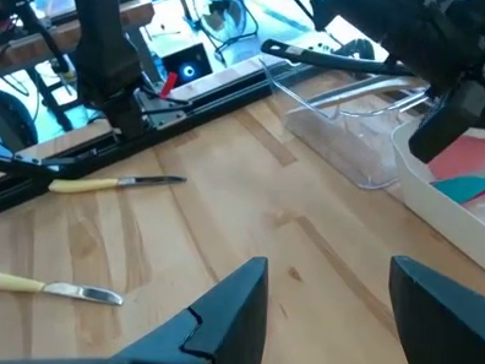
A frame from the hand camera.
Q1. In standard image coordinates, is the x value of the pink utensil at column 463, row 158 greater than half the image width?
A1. yes

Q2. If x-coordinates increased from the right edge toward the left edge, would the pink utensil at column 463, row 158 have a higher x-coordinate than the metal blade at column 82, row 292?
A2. no

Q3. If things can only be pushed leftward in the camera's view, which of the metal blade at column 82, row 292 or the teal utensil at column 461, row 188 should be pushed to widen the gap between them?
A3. the metal blade

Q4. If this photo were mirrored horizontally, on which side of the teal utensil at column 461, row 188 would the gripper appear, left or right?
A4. right

